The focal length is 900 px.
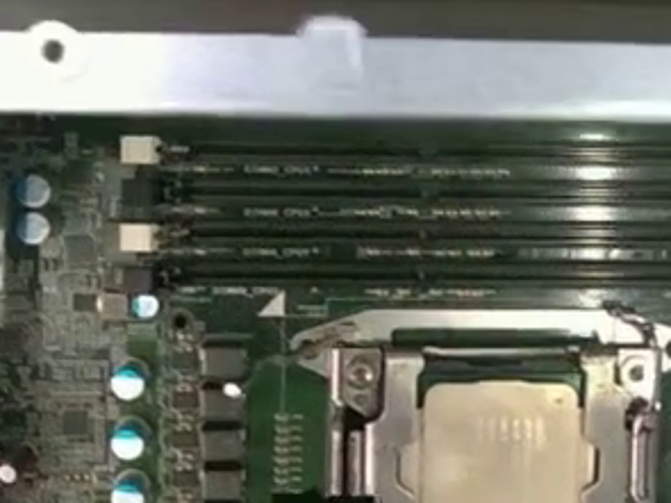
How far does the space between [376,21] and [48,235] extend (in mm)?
166

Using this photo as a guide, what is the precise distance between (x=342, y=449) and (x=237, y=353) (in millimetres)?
37

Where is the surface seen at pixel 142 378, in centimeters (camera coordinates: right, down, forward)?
(-4.8, 3.1, 22.1)

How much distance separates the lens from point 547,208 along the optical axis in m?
0.232

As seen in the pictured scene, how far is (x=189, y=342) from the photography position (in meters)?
0.229

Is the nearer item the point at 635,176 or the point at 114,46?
the point at 114,46

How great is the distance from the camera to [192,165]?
22.0 cm

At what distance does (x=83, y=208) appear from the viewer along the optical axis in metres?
0.222

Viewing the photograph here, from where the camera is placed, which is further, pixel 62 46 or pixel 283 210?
pixel 283 210

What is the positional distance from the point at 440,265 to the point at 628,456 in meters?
0.069

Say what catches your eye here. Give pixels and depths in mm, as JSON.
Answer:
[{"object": "cpu", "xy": [499, 463], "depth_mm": 233}]

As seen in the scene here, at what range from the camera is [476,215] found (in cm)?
23.1

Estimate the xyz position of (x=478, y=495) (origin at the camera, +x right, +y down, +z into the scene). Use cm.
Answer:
(3.6, 6.1, 23.4)

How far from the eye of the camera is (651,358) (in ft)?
0.779

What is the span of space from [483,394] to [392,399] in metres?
0.023

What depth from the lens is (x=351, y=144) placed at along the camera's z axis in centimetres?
22.6

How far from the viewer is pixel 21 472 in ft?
0.742

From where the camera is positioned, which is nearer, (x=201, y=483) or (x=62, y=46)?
(x=62, y=46)
